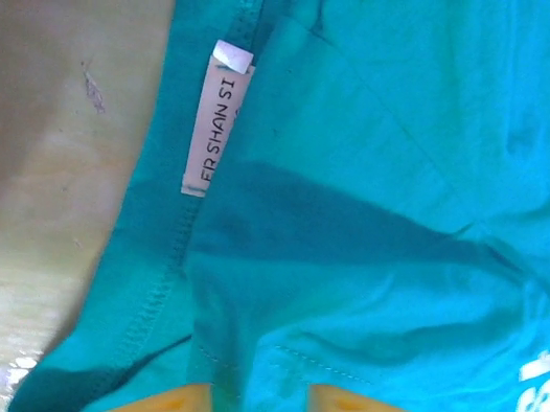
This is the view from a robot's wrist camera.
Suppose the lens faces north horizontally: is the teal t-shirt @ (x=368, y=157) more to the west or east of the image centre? east
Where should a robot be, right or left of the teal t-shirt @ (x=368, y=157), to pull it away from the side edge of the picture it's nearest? left
